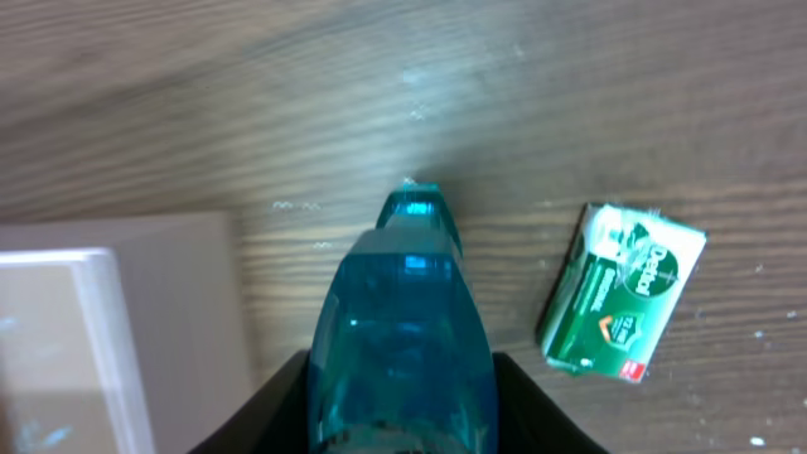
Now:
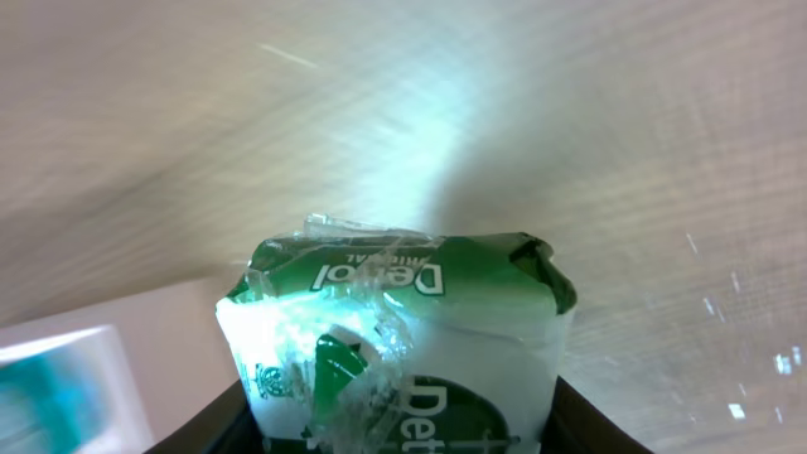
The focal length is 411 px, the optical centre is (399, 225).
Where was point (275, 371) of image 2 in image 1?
moved
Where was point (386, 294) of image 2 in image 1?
moved
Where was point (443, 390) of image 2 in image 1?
moved
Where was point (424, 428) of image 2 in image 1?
moved
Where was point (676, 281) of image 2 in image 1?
[731, 301]
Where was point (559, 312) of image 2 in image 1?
on the gripper
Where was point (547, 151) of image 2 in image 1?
[631, 137]
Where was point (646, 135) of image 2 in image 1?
[741, 138]
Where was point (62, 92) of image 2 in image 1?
out of view
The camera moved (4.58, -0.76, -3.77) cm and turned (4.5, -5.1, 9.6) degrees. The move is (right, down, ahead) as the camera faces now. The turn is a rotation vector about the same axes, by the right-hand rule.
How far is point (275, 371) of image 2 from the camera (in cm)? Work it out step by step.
In image 1: it moved, so can't triangulate
Estimated depth ≈ 6.3 cm
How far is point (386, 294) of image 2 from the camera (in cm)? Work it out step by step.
In image 1: it moved, so can't triangulate
Estimated depth ≈ 5.9 cm
